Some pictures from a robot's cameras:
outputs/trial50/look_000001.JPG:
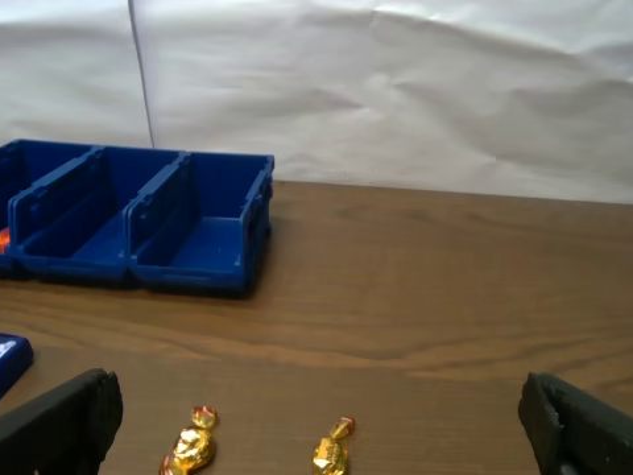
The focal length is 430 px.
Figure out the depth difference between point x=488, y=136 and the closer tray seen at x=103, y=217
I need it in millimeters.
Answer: 80
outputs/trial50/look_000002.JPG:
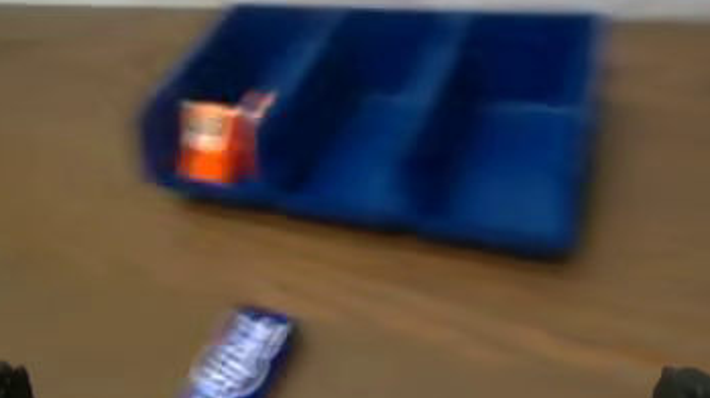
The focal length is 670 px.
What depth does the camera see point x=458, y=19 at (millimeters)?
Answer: 466
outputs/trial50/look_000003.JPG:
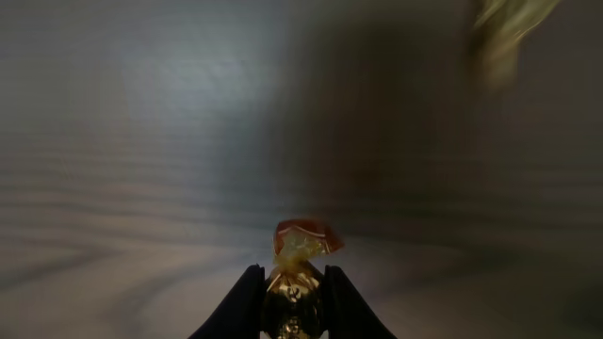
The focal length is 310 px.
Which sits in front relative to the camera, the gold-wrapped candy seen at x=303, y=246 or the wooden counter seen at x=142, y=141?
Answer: gold-wrapped candy
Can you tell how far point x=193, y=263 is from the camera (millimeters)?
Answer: 141
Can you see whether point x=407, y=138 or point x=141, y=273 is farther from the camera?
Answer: point x=141, y=273
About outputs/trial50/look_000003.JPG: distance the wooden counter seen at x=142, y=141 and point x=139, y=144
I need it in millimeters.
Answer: 2
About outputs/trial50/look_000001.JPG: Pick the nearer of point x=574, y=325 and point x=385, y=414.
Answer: point x=385, y=414
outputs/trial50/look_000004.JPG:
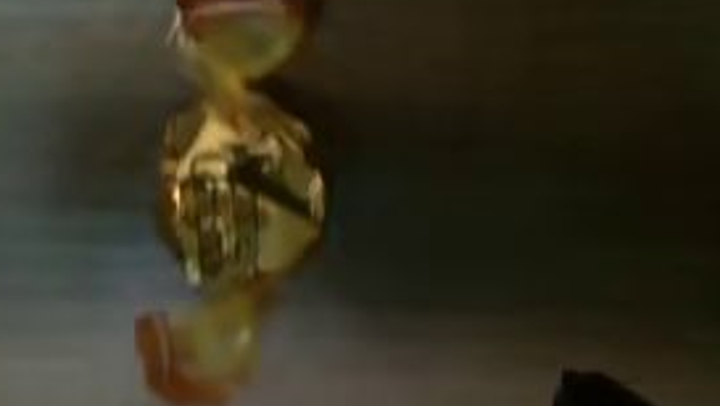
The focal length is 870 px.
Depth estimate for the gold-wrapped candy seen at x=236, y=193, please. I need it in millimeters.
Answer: 107
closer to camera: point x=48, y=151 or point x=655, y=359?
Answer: point x=48, y=151
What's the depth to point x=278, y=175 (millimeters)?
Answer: 108
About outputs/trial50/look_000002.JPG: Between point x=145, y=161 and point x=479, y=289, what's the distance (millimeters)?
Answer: 251
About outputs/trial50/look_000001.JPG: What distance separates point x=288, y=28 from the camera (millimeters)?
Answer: 515
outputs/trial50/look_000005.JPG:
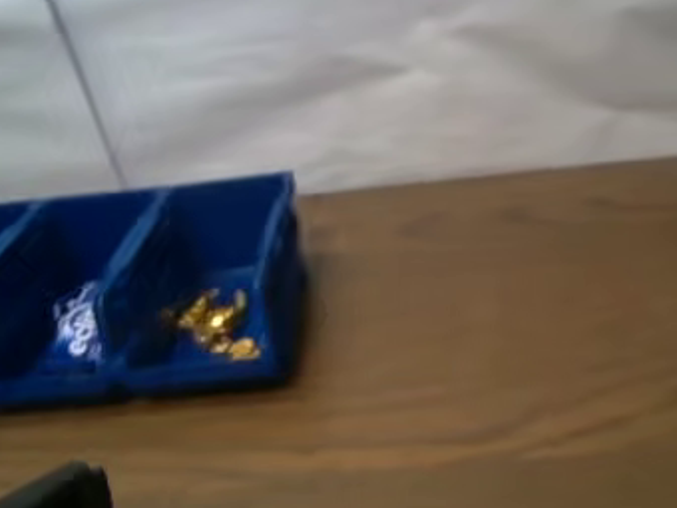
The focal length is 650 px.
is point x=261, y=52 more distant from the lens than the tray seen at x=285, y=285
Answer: Yes
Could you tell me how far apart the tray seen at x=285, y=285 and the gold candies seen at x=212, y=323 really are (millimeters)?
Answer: 70
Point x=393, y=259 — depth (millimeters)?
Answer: 527
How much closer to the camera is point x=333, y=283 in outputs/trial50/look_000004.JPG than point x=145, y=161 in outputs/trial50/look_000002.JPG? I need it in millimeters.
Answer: 350
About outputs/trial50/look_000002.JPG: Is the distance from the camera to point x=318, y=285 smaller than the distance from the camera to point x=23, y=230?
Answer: Yes
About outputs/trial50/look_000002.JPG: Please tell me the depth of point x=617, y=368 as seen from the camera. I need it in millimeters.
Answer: 353
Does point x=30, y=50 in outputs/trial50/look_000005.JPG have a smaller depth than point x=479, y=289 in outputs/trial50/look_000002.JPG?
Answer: No
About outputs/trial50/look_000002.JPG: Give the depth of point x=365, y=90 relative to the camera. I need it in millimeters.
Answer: 551
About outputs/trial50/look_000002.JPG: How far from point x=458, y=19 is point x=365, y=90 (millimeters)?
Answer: 113
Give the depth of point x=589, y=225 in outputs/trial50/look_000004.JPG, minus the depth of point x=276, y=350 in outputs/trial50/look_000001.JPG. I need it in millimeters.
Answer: -209
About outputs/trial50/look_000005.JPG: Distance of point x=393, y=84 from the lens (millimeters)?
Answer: 583
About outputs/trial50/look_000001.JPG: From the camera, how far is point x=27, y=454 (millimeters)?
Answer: 70
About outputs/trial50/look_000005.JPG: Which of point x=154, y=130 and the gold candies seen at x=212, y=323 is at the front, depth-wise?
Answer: gold candies seen at x=212, y=323
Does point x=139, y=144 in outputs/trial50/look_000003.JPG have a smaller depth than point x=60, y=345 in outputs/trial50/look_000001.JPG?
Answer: Yes
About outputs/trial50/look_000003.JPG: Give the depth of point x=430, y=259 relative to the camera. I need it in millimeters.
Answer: 138
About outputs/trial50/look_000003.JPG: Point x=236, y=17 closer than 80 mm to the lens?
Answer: No
